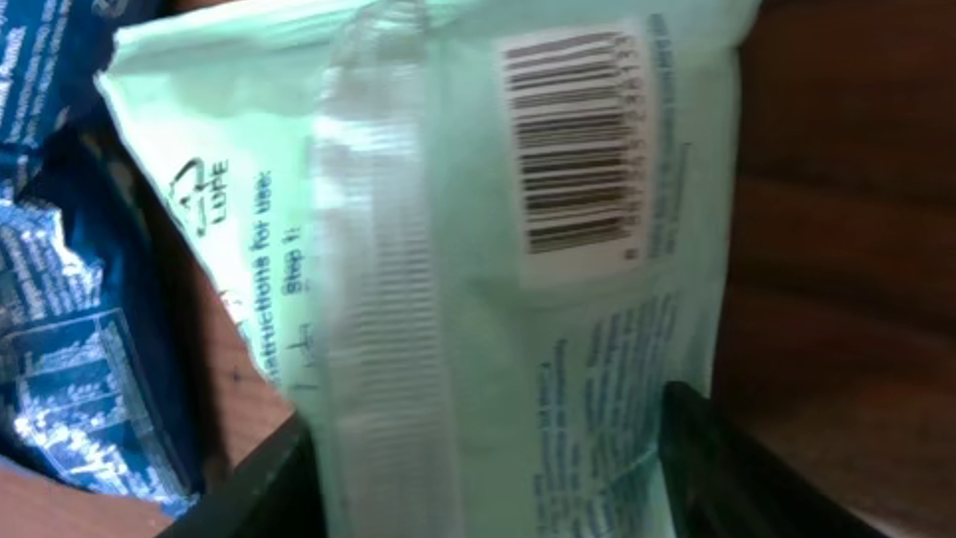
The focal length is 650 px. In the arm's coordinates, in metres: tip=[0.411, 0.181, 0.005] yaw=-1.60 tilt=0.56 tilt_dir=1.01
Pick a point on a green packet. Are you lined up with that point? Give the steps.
Green packet: at (429, 137)
Spot straight below the gripper: (481, 450)
Error right in the image ≈ 0.005 m, after correcting for the viewing angle (in raw pixels, the point is left of the landing spot)
Error up in the image ≈ 0.047 m
Image right, in the arm's axes = (cos(yaw), sin(yaw)) = (cos(-1.60), sin(-1.60)) = (-0.029, -1.000)
Image up, in the arm's axes = (-sin(yaw), cos(yaw)) = (1.000, -0.029)
Move = error right × image right + error up × image up = 0.005 × (-0.029, -1.000) + 0.047 × (1.000, -0.029) = (0.047, -0.006) m
New position = tip + move = (0.411, 0.181) + (0.047, -0.006) = (0.458, 0.175) m
Length of the move = √(0.047² + (-0.006)²) = 0.047 m
Lined up (within 0.02 m)? 0.047 ≥ 0.02, so no
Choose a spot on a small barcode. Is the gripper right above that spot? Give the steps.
Small barcode: at (574, 68)
Spot straight below the gripper: (481, 450)
Error right in the image ≈ 0.017 m
Error up in the image ≈ 0.055 m
Image right, in the arm's axes = (cos(yaw), sin(yaw)) = (cos(-1.60), sin(-1.60)) = (-0.029, -1.000)
Image up, in the arm's axes = (-sin(yaw), cos(yaw)) = (1.000, -0.029)
Move = error right × image right + error up × image up = 0.017 × (-0.029, -1.000) + 0.055 × (1.000, -0.029) = (0.055, -0.019) m
New position = tip + move = (0.411, 0.181) + (0.055, -0.019) = (0.466, 0.162) m
Length of the move = √(0.055² + (-0.019)²) = 0.058 m
Lined up (within 0.02 m)? 0.058 ≥ 0.02, so no
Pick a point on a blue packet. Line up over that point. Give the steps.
Blue packet: at (0, 245)
Spot straight below the gripper: (481, 450)
Error right in the image ≈ -0.090 m
Error up in the image ≈ 0.024 m
Image right, in the arm's axes = (cos(yaw), sin(yaw)) = (cos(-1.60), sin(-1.60)) = (-0.029, -1.000)
Image up, in the arm's axes = (-sin(yaw), cos(yaw)) = (1.000, -0.029)
Move = error right × image right + error up × image up = -0.090 × (-0.029, -1.000) + 0.024 × (1.000, -0.029) = (0.027, 0.089) m
New position = tip + move = (0.411, 0.181) + (0.027, 0.089) = (0.438, 0.270) m
Length of the move = √(0.027² + 0.089²) = 0.093 m
Lined up already (within 0.02 m)? 0.093 ≥ 0.02, so no
